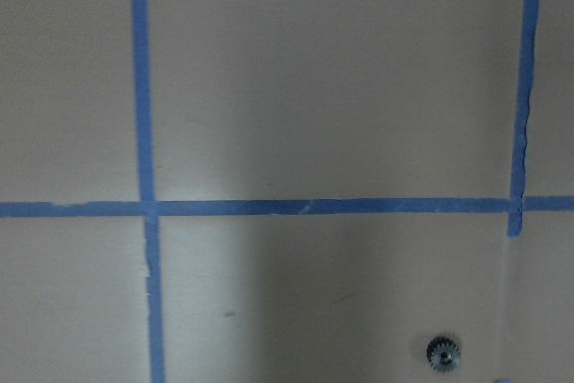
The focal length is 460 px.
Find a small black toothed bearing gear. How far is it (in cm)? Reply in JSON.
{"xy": [443, 350], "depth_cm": 27.5}
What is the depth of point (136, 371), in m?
0.279
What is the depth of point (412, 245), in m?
0.265
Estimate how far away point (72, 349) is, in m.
0.274
